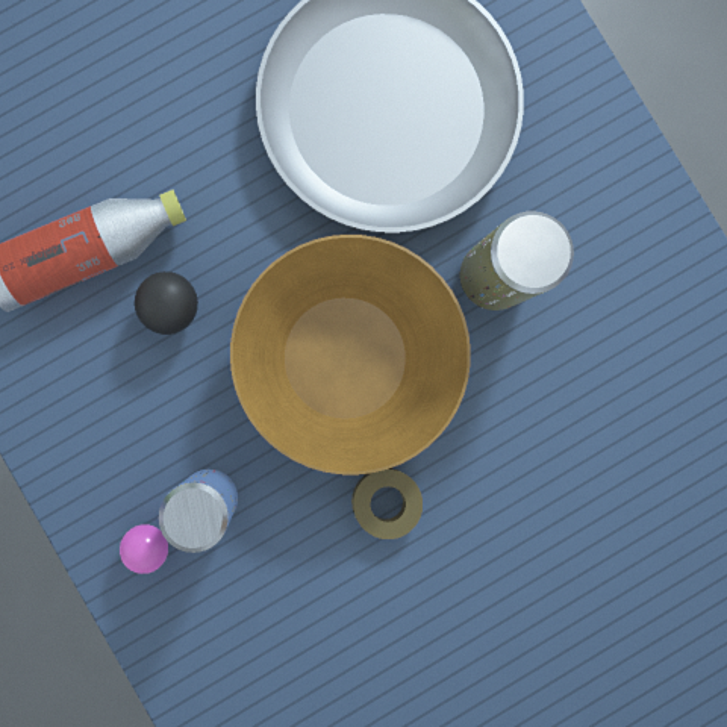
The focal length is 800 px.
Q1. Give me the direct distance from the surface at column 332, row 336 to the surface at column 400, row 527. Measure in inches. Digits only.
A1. 7.3

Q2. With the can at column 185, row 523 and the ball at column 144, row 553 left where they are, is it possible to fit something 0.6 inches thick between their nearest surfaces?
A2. Yes.

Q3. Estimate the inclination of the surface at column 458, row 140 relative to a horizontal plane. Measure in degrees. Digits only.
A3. 0

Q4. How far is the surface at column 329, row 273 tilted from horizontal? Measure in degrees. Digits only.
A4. 52

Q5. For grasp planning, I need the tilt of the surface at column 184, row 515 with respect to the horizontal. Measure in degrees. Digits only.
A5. 0

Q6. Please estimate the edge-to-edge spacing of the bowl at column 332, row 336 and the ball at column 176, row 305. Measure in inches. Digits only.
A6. 1.9

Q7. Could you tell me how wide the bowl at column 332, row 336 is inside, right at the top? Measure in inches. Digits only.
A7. 7.9

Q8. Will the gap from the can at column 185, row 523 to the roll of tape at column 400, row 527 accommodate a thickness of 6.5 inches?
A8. No.

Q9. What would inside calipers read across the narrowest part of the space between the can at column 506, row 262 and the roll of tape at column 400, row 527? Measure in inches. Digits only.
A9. 6.7

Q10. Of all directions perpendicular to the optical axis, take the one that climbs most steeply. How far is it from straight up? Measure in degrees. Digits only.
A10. 84

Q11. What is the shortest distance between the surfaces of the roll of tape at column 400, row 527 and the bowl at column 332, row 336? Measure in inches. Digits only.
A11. 1.0

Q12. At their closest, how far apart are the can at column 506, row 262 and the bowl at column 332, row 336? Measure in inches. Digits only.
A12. 1.0

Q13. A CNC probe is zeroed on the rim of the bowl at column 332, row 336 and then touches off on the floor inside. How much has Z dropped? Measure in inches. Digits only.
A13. 2.5

